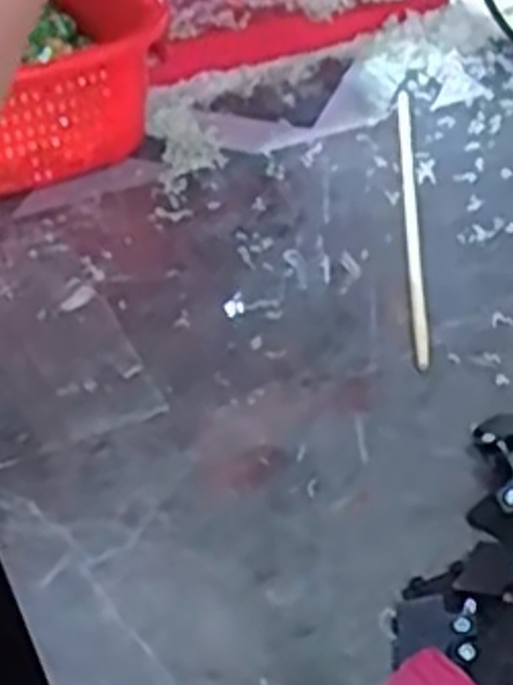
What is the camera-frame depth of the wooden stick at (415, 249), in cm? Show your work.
Edges: (401, 91), (424, 372)
Actual size across the view ≈ 11.9 cm
Size in pixels = √((424 − 401)² + (372 − 91)²) = 282 px
Focal length ≈ 1140 px
Depth = focal length × actual size / size in pixels = 1140 × 11.9 / 282 = 48.1 cm
